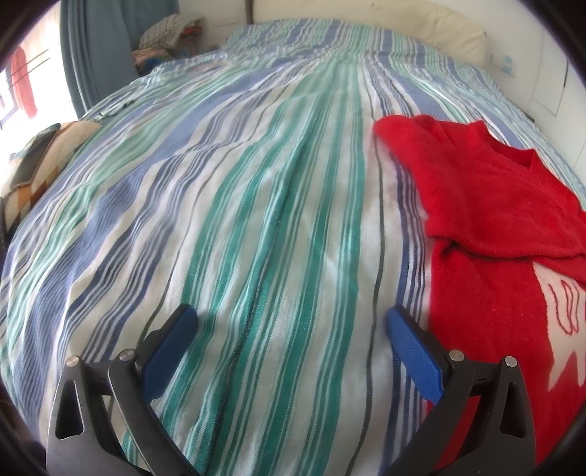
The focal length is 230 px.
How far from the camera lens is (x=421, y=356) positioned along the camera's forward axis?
6.3cm

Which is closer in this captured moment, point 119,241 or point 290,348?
point 290,348

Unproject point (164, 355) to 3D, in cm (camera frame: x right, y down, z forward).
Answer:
(-4.5, 4.1, 6.5)

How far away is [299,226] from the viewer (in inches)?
4.97

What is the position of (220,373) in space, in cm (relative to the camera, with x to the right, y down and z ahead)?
(-3.0, 5.6, 8.2)

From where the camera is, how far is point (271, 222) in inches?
5.04

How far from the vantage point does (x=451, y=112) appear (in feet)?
0.83

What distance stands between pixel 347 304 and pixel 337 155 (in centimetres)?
12.1

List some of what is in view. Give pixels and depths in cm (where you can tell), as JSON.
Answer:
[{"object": "white motif", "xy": [560, 330]}, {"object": "striped bedspread", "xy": [256, 220], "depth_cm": 13.0}, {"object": "small red sweater", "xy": [491, 205]}, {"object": "patterned cushion", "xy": [40, 161]}, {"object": "blue curtain", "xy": [95, 51]}]

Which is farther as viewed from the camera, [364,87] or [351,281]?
[364,87]

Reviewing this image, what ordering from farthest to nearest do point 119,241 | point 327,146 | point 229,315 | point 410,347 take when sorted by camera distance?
point 327,146 → point 119,241 → point 229,315 → point 410,347

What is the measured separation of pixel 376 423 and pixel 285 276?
8.2 cm

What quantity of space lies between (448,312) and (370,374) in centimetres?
5.3

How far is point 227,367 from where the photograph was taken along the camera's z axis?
8.4 centimetres

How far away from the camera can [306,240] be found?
0.396 ft

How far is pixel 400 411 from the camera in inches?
2.69

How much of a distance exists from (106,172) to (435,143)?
1.124ft

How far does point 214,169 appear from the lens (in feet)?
0.54
